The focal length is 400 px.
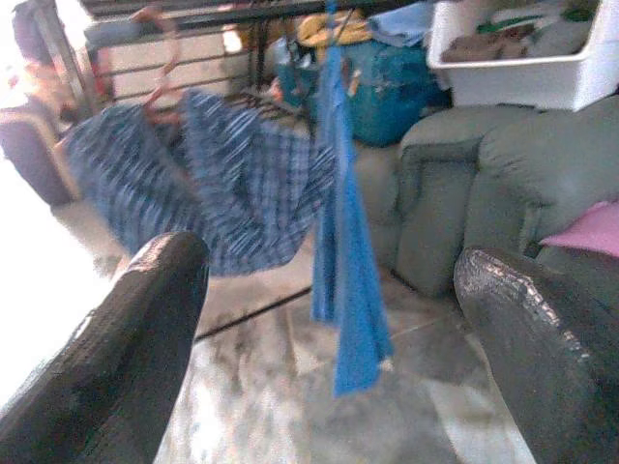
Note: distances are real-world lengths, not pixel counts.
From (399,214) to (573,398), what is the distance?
3.250 feet

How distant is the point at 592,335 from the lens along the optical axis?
6.1 cm

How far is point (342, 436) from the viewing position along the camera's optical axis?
32.15 inches

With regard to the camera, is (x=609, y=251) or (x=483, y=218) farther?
(x=483, y=218)

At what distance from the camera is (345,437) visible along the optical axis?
2.672 ft

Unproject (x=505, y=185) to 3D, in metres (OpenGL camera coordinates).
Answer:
(0.374, 0.090, -0.745)

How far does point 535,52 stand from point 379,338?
71.2 cm

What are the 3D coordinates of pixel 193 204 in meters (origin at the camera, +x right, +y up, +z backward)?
(-0.144, 0.033, -0.478)

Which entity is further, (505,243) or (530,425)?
(505,243)

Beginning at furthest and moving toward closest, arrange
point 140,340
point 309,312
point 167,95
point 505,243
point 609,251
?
point 309,312 → point 505,243 → point 609,251 → point 167,95 → point 140,340

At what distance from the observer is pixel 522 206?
72.3 cm

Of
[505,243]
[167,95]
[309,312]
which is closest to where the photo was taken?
[167,95]

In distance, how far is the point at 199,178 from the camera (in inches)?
17.31

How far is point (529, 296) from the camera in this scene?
0.07 metres

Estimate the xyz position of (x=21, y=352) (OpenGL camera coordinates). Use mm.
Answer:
(-782, -327, -1048)

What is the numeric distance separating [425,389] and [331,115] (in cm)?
67.8

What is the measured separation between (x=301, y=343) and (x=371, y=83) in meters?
0.69

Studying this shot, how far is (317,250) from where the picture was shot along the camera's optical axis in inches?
27.65

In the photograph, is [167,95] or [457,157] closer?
[167,95]

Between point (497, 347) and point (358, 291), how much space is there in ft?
1.67

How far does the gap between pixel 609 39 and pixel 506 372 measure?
1.02m

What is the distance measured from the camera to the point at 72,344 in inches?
2.32

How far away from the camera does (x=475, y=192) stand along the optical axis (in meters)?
0.83
